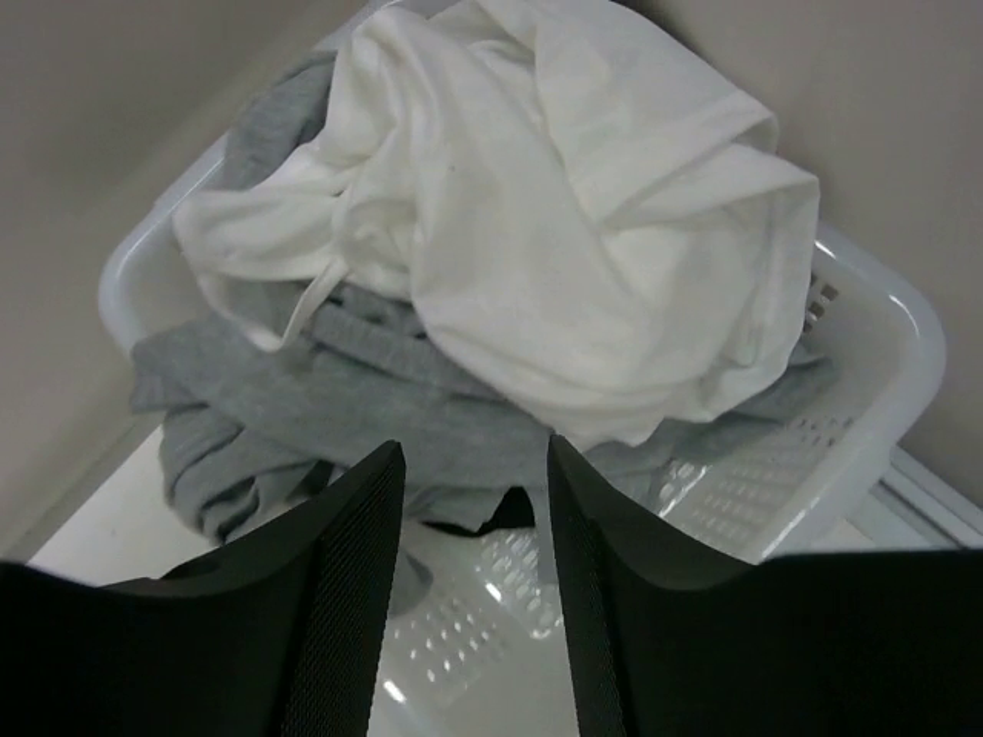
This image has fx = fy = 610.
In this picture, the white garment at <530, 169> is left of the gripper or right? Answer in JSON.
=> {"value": "right"}
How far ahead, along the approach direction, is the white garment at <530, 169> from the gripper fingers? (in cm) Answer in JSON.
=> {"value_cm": 11.0}
